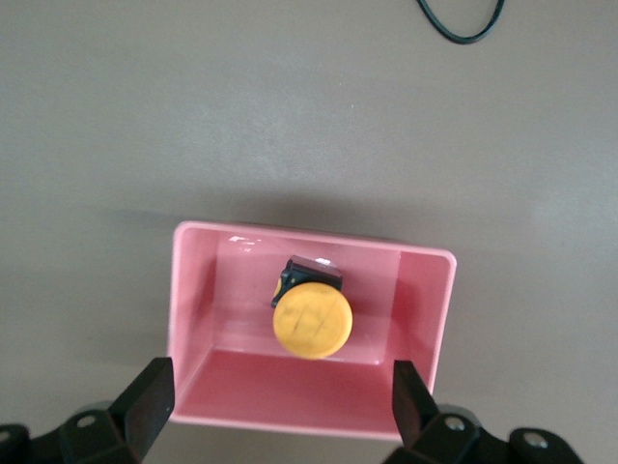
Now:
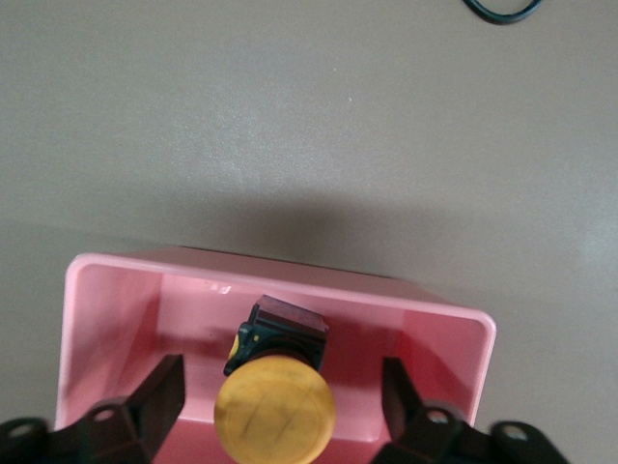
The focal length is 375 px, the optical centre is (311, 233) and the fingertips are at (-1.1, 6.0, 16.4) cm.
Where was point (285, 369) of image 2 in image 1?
[319, 289]
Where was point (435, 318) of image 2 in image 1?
[414, 258]
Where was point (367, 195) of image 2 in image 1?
[368, 178]
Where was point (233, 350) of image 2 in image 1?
[277, 289]
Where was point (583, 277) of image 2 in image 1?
[535, 234]
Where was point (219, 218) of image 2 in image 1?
[258, 200]
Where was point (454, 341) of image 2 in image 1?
[429, 275]
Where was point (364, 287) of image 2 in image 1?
[366, 239]
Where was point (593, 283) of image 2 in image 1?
[542, 238]
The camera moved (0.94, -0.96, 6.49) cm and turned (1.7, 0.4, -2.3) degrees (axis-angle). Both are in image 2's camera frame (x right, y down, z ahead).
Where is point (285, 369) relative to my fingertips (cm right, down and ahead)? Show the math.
Same point in image 1: (319, 289)
Lens distortion: small
Corrected for the turn = (319, 289) rotated by (-1.7, -0.4, 2.3) degrees = (314, 301)
Shift in y = 301 - 369 = -68 px
Pixels from centre = 301 - 233 = 68 px
Depth = (focal length * move down - pixels from centre * move ahead) / shift = (375 * (-0.96) - 68 * 6.49) / (-68) = (-360 - 441.32) / (-68) = -801.32 / (-68) = 11.8 cm
Right of the camera = (x - centre x) * depth / focal length = (285 - 311) * 11.8 / 375 = -0.8 cm
Down from the camera = (y - centre y) * depth / focal length = (369 - 233) * 11.8 / 375 = 4.3 cm
Offset = (right, down, depth) - fingertips = (-0.8, 4.3, 11.8) - (-1.1, 6.0, 16.4) = (0.3, -1.7, -4.6) cm
Would the fingertips close on that exact spot? no
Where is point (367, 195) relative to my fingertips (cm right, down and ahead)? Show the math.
Same point in image 1: (368, 178)
Lens distortion: small
Corrected for the turn = (368, 178) rotated by (-1.7, -0.4, 2.3) degrees = (367, 192)
Shift in y = 192 - 195 = -3 px, too small to triangulate
Depth: about 19.2 cm
Right of the camera = (x - centre x) * depth / focal length = (367 - 311) * 19.2 / 375 = 2.9 cm
Down from the camera = (y - centre y) * depth / focal length = (195 - 233) * 19.2 / 375 = -1.9 cm
Offset = (right, down, depth) - fingertips = (2.9, -1.9, 19.2) - (-1.1, 6.0, 16.4) = (4.0, -7.9, 2.8) cm
Would the fingertips close on that exact spot? no
